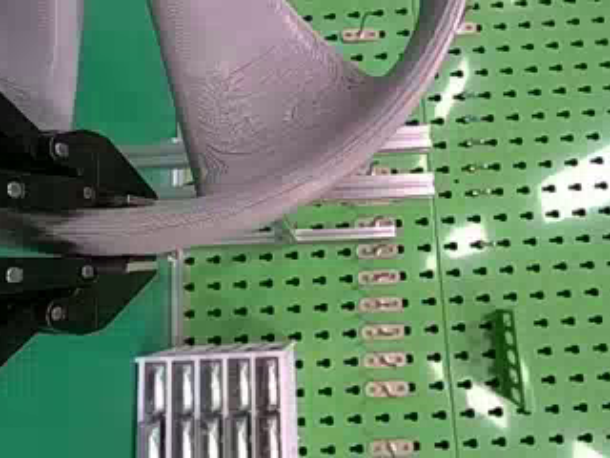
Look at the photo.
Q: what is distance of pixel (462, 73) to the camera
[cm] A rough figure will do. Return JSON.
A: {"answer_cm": 82}
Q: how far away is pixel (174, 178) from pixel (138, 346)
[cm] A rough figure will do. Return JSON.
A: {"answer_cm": 32}
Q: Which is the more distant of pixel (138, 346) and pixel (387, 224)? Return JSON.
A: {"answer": "pixel (387, 224)"}
